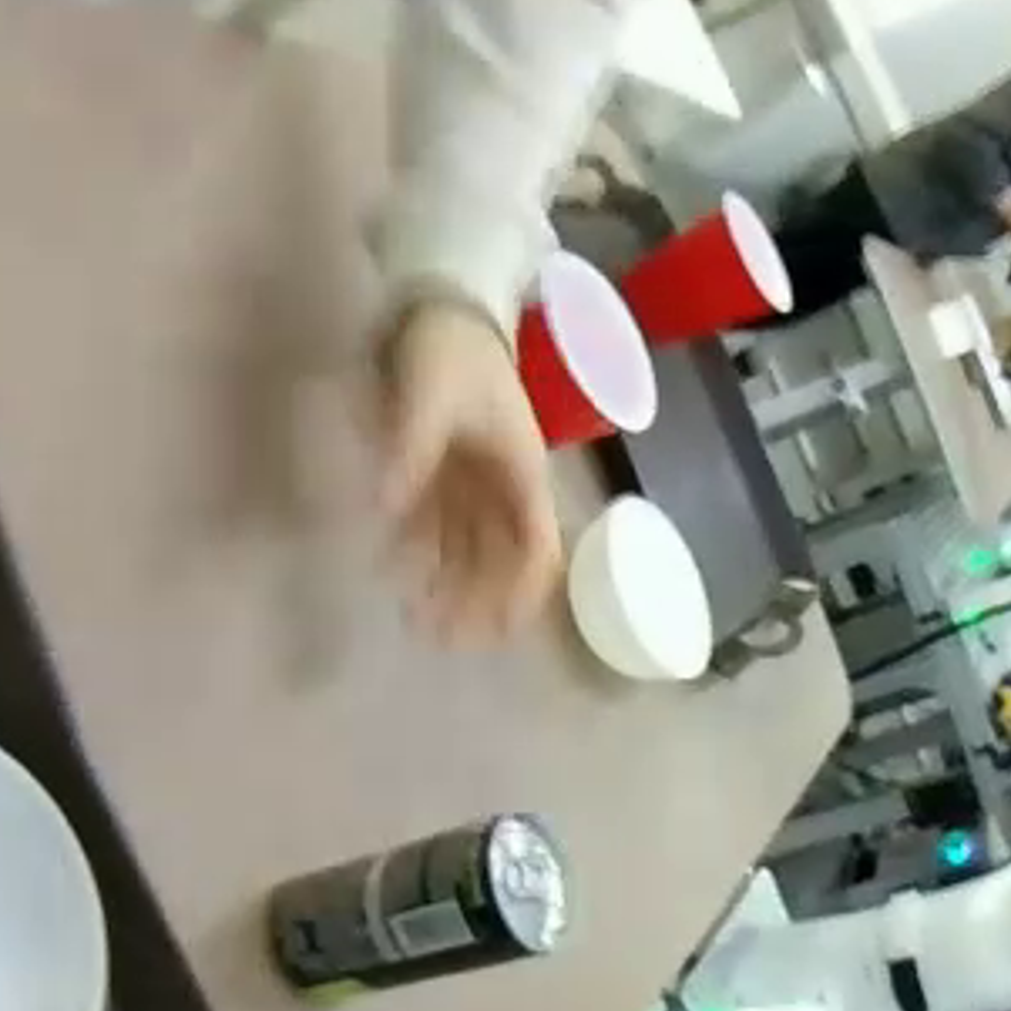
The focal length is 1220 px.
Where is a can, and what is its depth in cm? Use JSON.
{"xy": [468, 898], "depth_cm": 41.9}
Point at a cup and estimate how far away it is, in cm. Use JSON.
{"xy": [717, 277], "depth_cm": 84.8}
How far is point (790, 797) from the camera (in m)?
0.980
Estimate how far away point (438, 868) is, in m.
0.428
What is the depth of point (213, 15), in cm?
57.3
